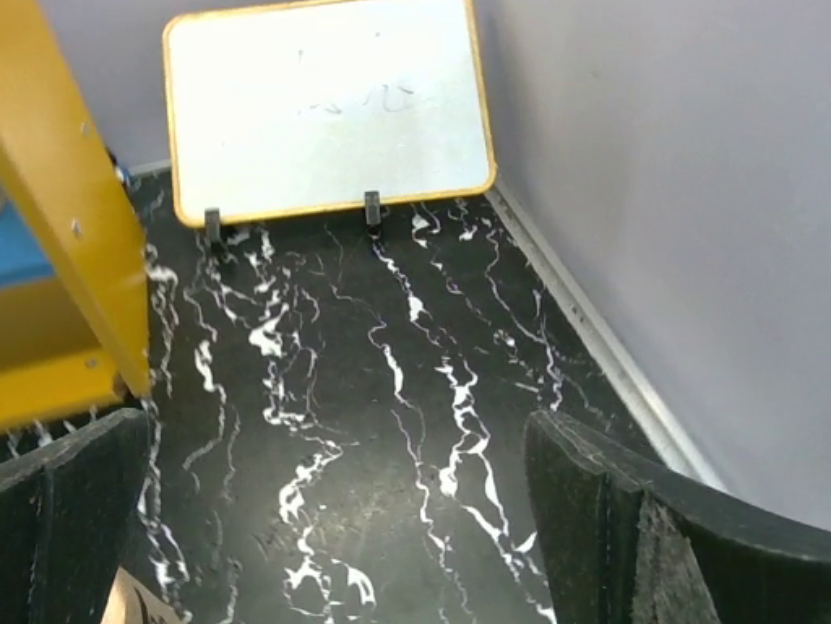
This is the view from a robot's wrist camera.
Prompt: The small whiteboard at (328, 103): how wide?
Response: Just about 20.8 cm.

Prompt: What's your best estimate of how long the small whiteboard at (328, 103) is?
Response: Around 29.8 cm, longest side.

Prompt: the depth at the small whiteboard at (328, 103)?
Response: Looks like 59.8 cm.

